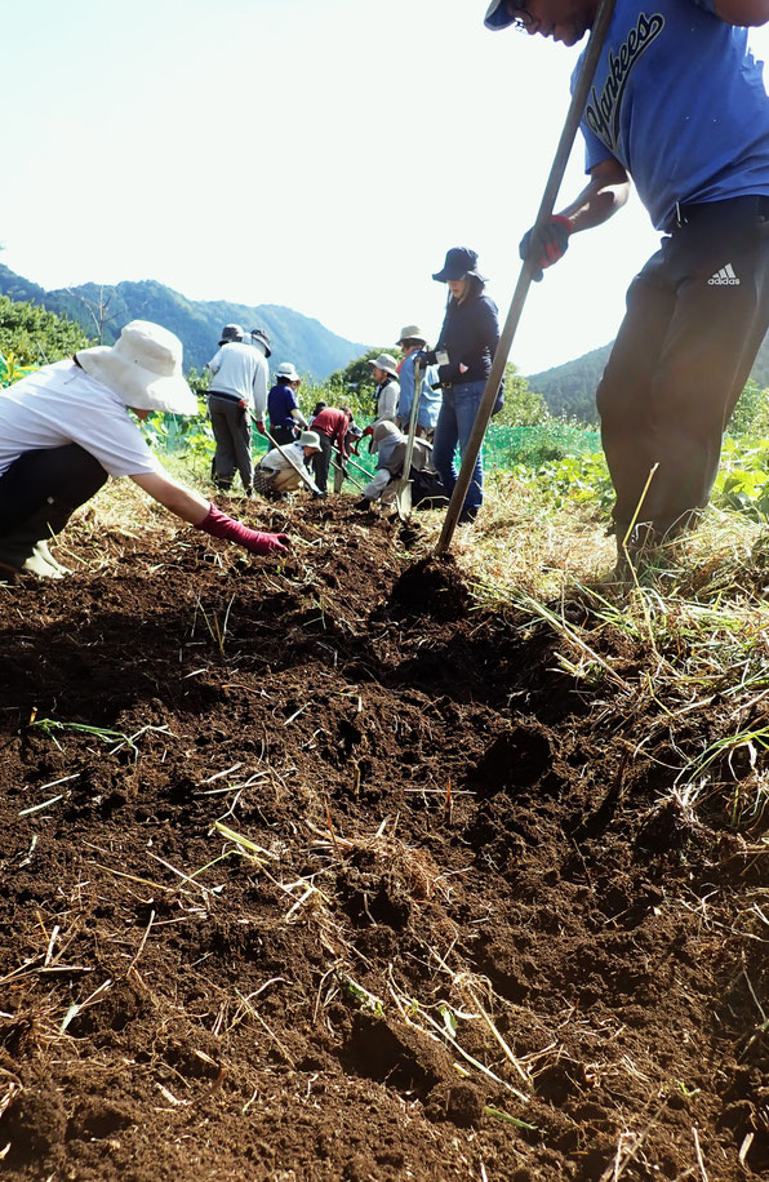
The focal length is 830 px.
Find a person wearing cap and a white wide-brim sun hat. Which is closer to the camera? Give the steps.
Person wearing cap: at (462, 370), depth ≈ 446.3 cm
White wide-brim sun hat: at (142, 369), depth ≈ 276.8 cm
Depths: 276.8 < 446.3
Answer: white wide-brim sun hat
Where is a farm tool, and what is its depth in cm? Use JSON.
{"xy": [407, 463], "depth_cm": 422.6}
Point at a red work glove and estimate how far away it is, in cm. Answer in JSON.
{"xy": [243, 533], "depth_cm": 286.2}
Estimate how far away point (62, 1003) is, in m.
1.617
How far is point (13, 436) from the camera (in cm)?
283.4
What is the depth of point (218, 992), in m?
1.635
